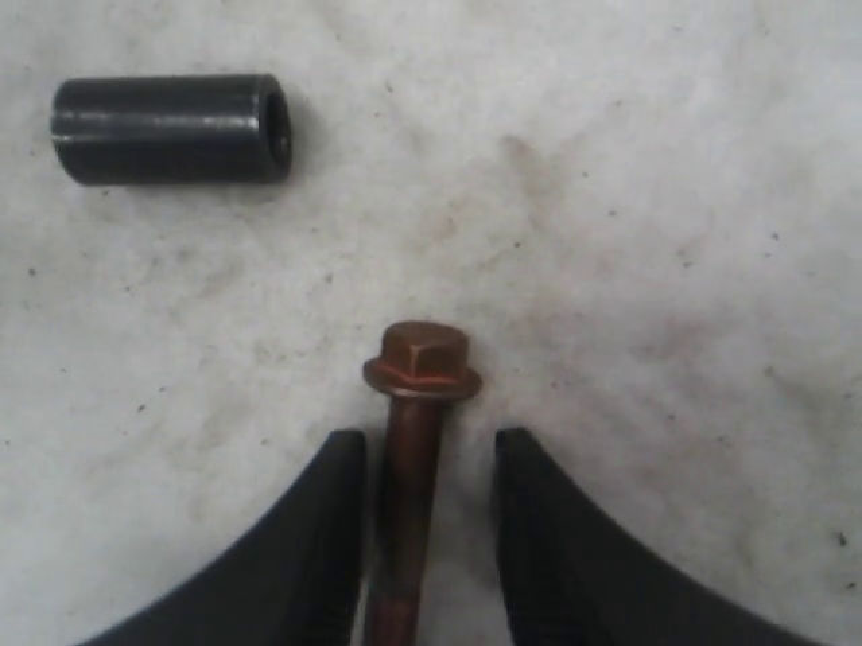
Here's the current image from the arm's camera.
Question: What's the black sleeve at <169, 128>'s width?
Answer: Around 0.017 meters

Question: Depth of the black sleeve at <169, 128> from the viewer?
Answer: Around 0.104 meters

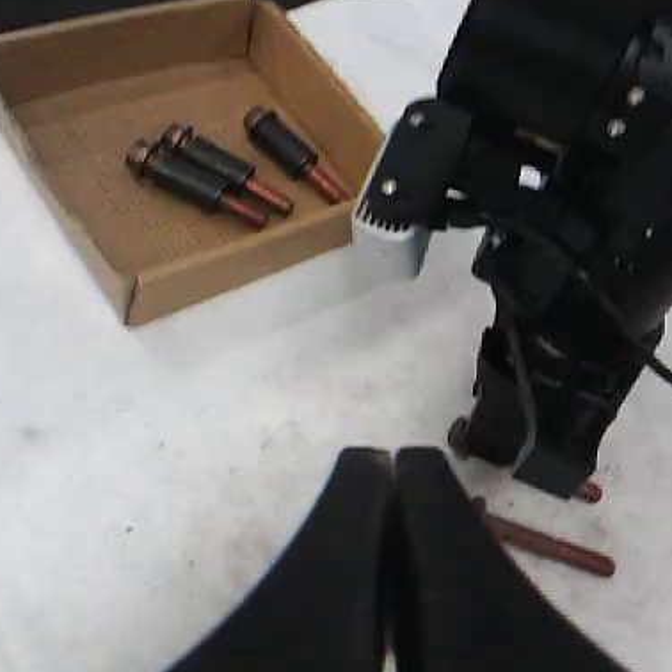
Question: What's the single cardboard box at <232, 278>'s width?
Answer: Around 0.167 meters

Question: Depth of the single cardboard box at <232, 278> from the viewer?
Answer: Around 0.406 meters

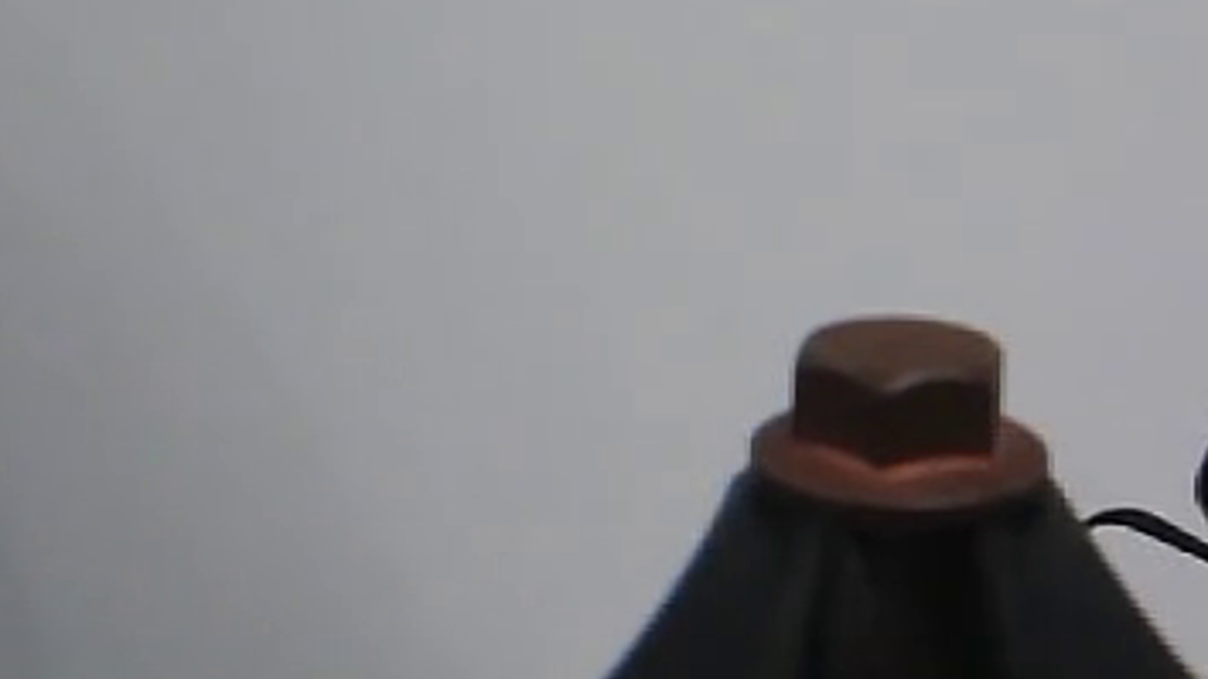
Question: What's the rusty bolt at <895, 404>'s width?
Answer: Around 0.014 meters

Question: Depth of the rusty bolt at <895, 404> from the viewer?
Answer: Around 0.107 meters

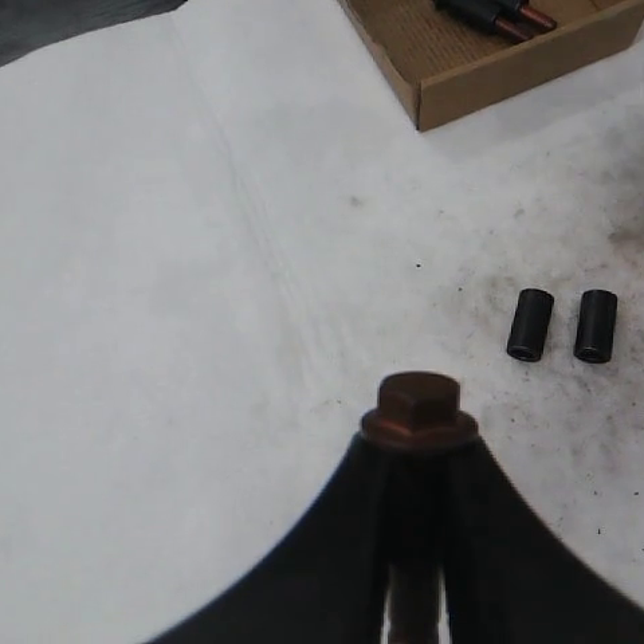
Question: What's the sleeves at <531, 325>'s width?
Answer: Around 0.016 meters

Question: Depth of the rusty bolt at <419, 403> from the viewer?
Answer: Around 0.105 meters

